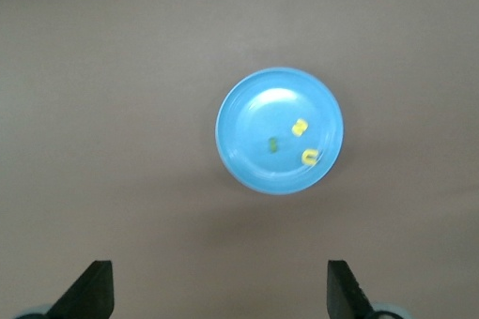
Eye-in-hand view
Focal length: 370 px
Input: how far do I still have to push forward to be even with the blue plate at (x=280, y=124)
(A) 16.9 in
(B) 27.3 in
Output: (A) 16.9 in
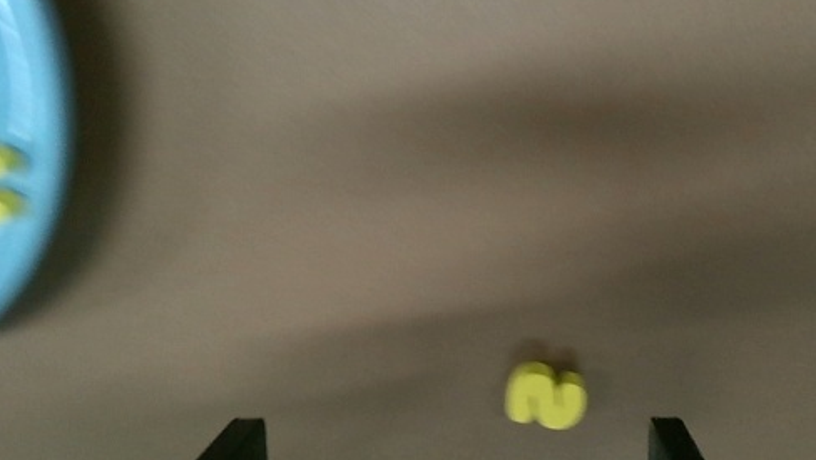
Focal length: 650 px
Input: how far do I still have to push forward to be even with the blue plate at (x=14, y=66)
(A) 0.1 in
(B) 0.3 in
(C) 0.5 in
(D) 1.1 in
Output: (D) 1.1 in
